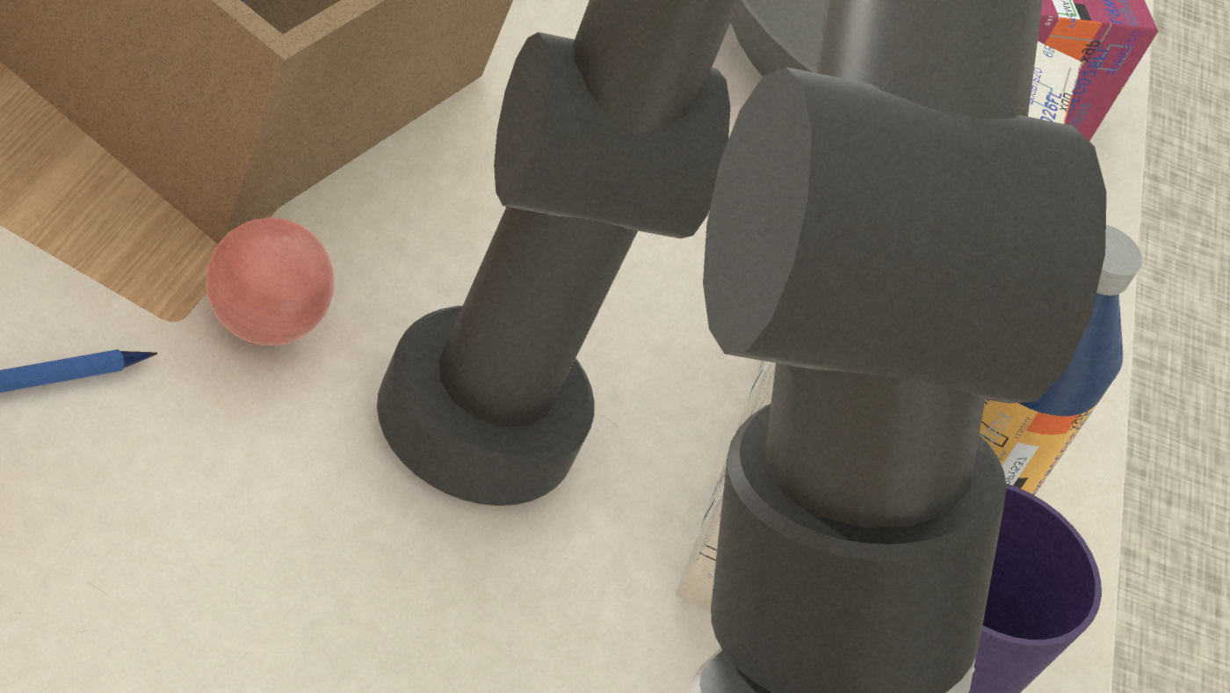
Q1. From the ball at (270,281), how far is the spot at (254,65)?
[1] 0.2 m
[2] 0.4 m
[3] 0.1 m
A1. 3

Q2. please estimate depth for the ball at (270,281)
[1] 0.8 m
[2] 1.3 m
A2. 2

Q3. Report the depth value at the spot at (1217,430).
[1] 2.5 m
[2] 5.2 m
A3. 1

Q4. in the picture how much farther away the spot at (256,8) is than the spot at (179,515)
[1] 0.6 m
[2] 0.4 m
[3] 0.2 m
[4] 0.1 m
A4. 3

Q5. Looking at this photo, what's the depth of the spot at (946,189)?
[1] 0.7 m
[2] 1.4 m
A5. 1

